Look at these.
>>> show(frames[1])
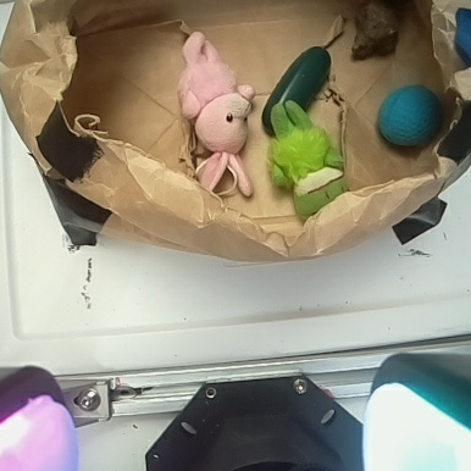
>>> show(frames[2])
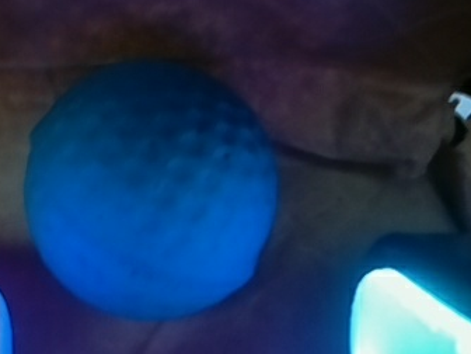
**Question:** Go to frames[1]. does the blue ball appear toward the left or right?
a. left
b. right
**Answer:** b. right

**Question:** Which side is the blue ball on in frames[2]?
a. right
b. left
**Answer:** b. left

